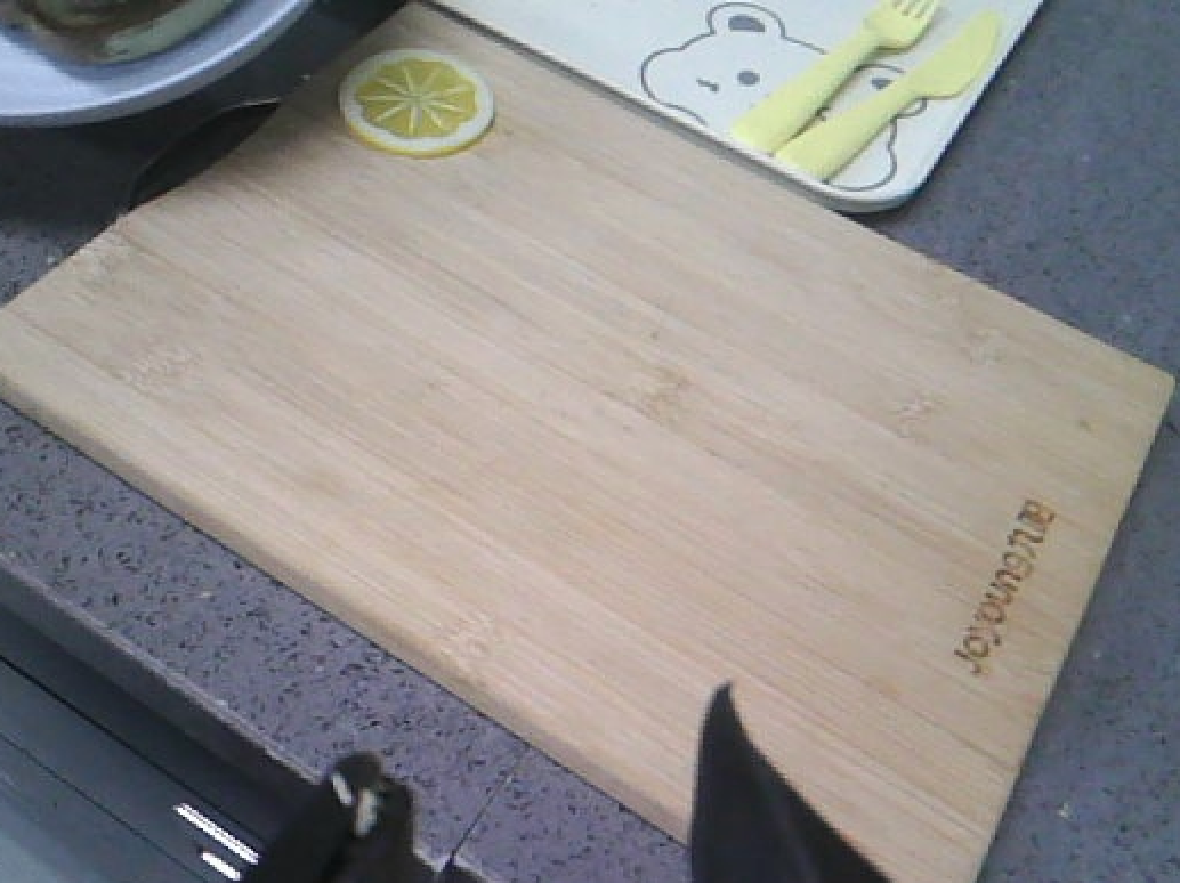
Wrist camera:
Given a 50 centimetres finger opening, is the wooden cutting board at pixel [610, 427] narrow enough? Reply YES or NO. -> YES.
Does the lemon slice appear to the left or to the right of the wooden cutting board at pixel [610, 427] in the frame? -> Left.
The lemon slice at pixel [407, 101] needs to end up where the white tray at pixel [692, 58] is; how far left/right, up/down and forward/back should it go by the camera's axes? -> Right 11.7 centimetres, then up 4.2 centimetres, then forward 6.3 centimetres.
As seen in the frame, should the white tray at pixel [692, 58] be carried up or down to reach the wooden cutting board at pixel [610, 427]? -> Down.
